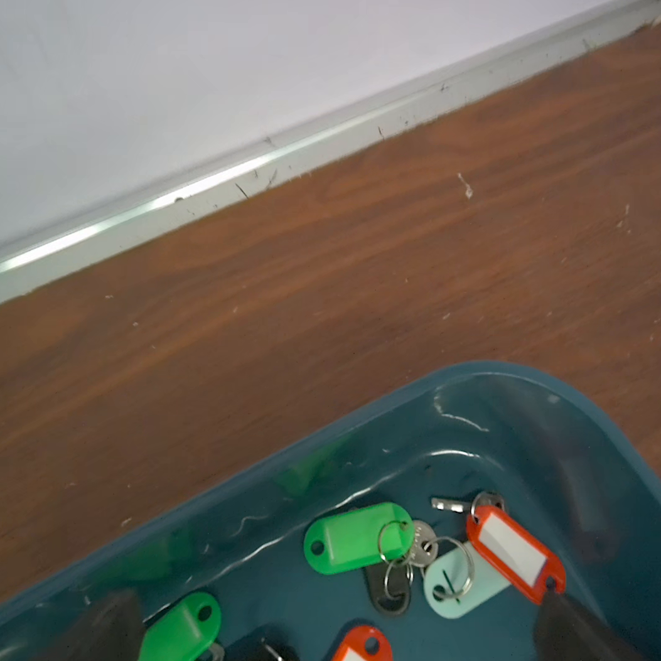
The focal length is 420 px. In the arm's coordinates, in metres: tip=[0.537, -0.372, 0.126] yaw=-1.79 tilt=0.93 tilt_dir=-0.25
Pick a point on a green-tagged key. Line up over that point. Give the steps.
Green-tagged key: at (343, 538)
Spot straight below the gripper: (322, 594)
Gap right in the picture ≈ 0.009 m
Gap up in the picture ≈ 0.020 m
Picture right, in the arm's axes = (cos(yaw), sin(yaw)) = (cos(-1.79), sin(-1.79)) = (-0.217, -0.976)
Picture up, in the arm's axes = (-sin(yaw), cos(yaw)) = (0.976, -0.217)
Move = gap right × picture right + gap up × picture up = 0.009 × (-0.217, -0.976) + 0.020 × (0.976, -0.217) = (0.018, -0.013) m
New position = tip + move = (0.537, -0.372) + (0.018, -0.013) = (0.555, -0.385) m
Length of the move = √(0.018² + (-0.013)²) = 0.022 m
Lined up before the move (within 0.02 m)? 0.022 ≥ 0.02, so no
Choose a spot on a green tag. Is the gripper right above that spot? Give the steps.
Green tag: at (184, 633)
Spot straight below the gripper: (322, 594)
Gap right in the picture ≈ -0.056 m
Gap up in the picture ≈ -0.012 m
Picture right, in the arm's axes = (cos(yaw), sin(yaw)) = (cos(-1.79), sin(-1.79)) = (-0.217, -0.976)
Picture up, in the arm's axes = (-sin(yaw), cos(yaw)) = (0.976, -0.217)
Move = gap right × picture right + gap up × picture up = -0.056 × (-0.217, -0.976) + (-0.012) × (0.976, -0.217) = (0.000, 0.057) m
New position = tip + move = (0.537, -0.372) + (0.000, 0.057) = (0.537, -0.315) m
Length of the move = √(0.000² + 0.057²) = 0.057 m
Lined up (within 0.02 m)? 0.057 ≥ 0.02, so no
